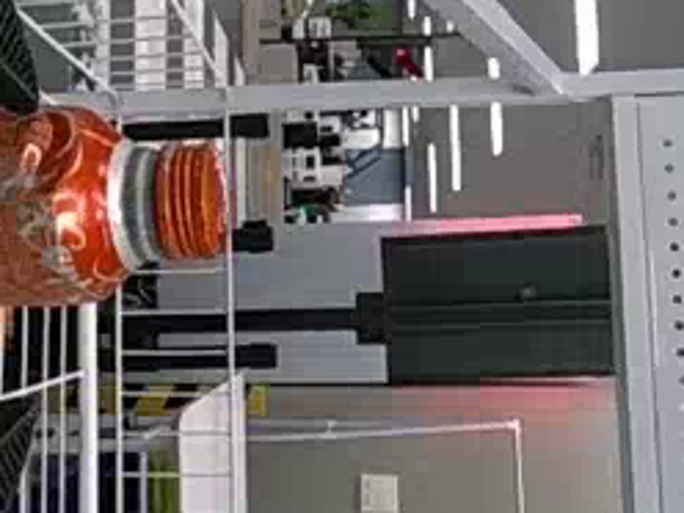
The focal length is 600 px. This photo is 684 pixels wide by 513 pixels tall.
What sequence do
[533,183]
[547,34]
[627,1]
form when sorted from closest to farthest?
1. [627,1]
2. [547,34]
3. [533,183]

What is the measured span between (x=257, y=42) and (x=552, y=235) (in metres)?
5.283

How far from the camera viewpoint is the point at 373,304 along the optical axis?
126.4cm

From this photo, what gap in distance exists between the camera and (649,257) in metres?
0.391

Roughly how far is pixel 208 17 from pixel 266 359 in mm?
3733

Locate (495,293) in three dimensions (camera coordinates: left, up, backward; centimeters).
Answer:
(-31.6, -7.8, -130.4)

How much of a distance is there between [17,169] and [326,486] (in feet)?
6.511

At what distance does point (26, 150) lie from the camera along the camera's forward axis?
16.3 centimetres

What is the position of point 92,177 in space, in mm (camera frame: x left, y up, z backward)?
(74, 23, -169)

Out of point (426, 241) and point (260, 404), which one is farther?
point (260, 404)

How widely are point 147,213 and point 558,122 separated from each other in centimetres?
469.8

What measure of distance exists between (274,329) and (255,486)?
979 millimetres

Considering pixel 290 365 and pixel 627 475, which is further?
pixel 290 365

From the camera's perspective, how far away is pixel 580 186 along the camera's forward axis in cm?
418.2

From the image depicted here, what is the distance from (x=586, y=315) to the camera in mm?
1284

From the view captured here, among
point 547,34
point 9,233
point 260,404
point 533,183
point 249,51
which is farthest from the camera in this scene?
point 249,51

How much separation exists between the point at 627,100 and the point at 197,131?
126.5 cm

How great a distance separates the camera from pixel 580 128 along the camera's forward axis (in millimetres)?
4197

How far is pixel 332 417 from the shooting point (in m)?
2.015

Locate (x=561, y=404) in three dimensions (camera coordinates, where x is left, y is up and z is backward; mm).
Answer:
(-689, -471, -1996)

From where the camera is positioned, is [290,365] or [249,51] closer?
[290,365]

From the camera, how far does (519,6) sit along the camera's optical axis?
15.872ft

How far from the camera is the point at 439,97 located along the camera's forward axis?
1.299 feet
